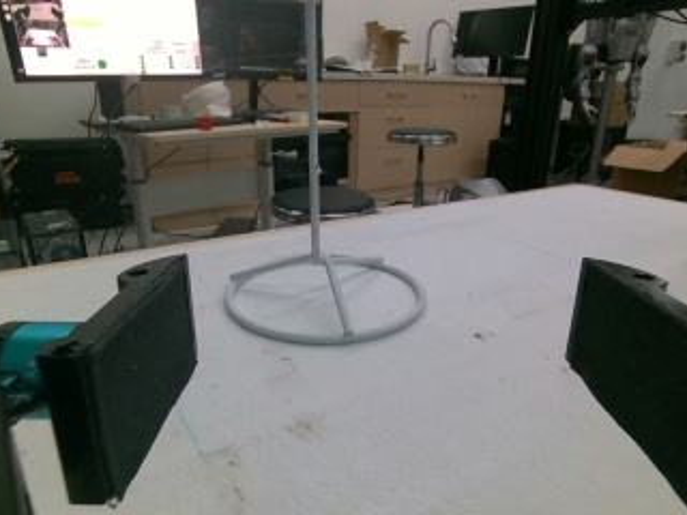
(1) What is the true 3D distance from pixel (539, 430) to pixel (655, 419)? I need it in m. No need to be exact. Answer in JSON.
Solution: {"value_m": 0.14}
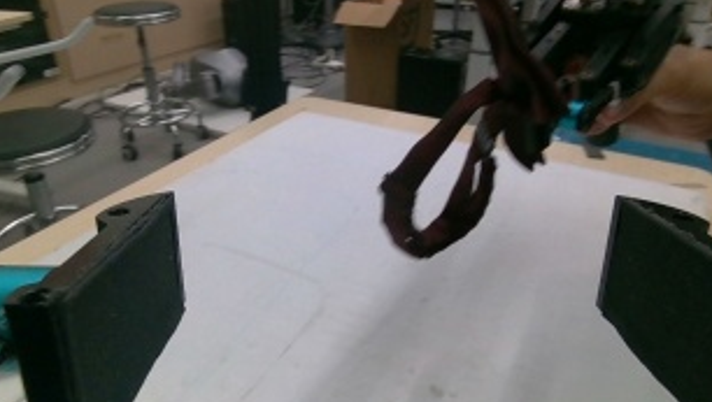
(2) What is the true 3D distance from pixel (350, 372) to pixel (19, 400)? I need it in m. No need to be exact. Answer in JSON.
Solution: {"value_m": 0.20}
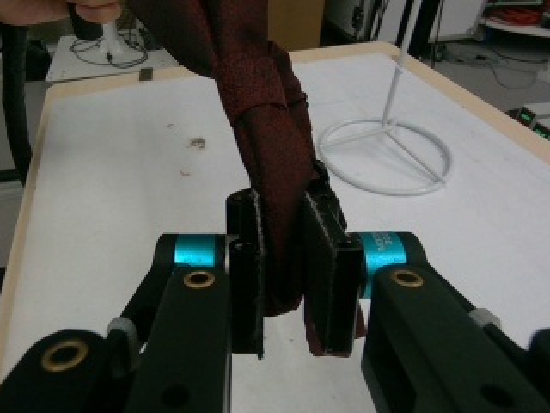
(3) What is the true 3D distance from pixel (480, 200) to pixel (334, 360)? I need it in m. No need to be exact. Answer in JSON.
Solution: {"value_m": 0.22}
